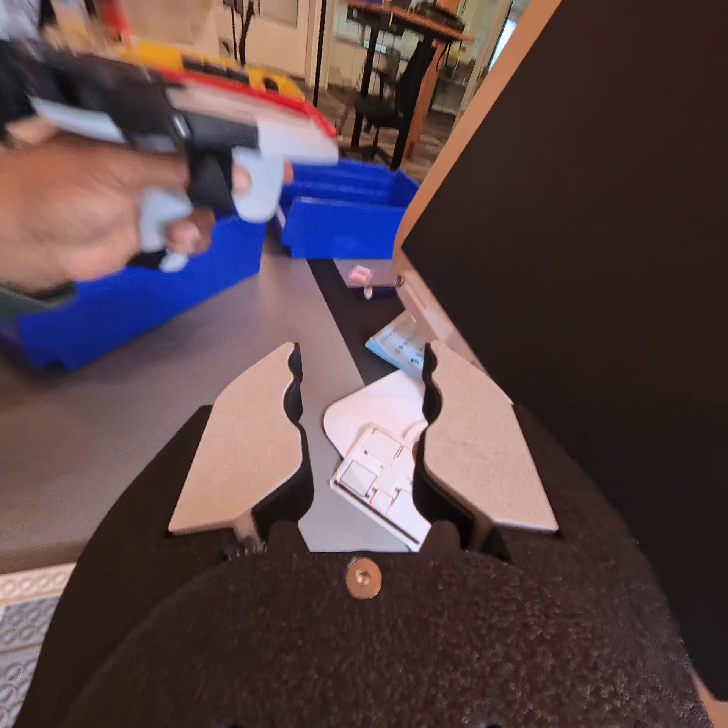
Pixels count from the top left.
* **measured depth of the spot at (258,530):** 6.5 cm
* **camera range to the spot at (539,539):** 5.9 cm
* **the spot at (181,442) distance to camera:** 7.9 cm
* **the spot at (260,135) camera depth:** 16.0 cm
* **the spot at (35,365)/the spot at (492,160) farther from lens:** the spot at (35,365)
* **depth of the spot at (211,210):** 20.4 cm
